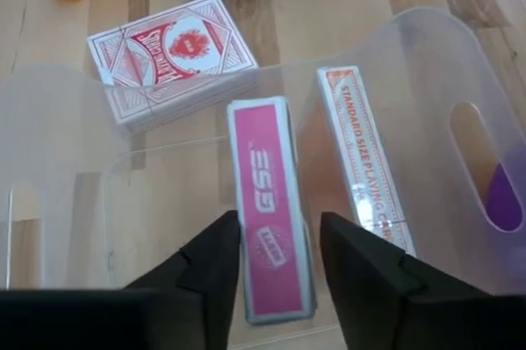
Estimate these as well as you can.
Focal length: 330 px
Which of the red-and-white card pack at pixel <183, 44> or the pink-and-white card pack at pixel <281, 302> survives longer if the picture is cropped downward from its top?
A: the red-and-white card pack
B: the pink-and-white card pack
B

If the wrist camera rolled 180 degrees about its lens axis, on which side of the pink-and-white card pack at pixel <281, 302> would the red-and-white card pack at pixel <183, 44> appear, left or right?
A: right
B: left
A

In the picture, if the red-and-white card pack at pixel <183, 44> slid a little to the left, would the sideways gap between the red-and-white card pack at pixel <183, 44> and the pink-and-white card pack at pixel <281, 302> widen?
A: no
B: yes
B

Would the camera flash's light be stronger by the time it reached the red-and-white card pack at pixel <183, 44> than at the pink-and-white card pack at pixel <281, 302>?
A: yes
B: no
B

